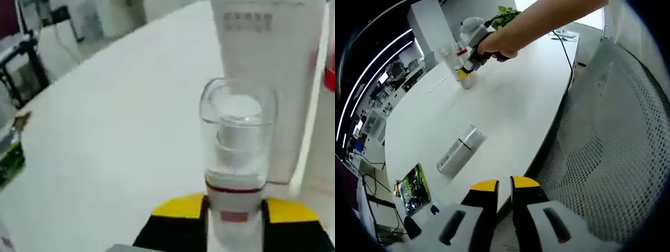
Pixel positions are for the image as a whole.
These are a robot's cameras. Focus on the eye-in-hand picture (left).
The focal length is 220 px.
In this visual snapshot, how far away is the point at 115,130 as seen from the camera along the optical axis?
0.293 meters

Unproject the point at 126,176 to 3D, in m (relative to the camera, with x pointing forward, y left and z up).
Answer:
(0.227, 0.045, -0.053)

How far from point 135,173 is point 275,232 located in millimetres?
173

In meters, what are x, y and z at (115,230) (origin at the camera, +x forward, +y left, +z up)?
(0.182, 0.052, -0.094)

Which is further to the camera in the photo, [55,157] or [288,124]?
[55,157]

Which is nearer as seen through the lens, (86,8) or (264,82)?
(264,82)

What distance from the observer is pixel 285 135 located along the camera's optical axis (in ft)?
0.341

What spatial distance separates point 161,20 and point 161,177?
65.4 cm

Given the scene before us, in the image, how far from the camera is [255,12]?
0.242ft

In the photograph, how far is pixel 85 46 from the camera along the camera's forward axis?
3.421 meters

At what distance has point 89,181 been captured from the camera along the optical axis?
236 millimetres

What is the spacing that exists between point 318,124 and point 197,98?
220 millimetres

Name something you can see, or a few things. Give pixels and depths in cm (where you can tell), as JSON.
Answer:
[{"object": "small bottle", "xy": [237, 148], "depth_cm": 7.9}, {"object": "white Revitalift tube", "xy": [262, 23], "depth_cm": 7.5}, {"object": "green packet", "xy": [3, 163]}, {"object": "white table", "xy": [115, 138], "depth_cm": 28.1}]

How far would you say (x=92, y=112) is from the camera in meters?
0.348

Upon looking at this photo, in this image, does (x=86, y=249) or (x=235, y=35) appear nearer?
(x=235, y=35)

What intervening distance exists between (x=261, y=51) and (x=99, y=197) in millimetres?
204

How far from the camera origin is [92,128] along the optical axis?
31.2 centimetres

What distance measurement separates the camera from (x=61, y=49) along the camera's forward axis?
1.721m
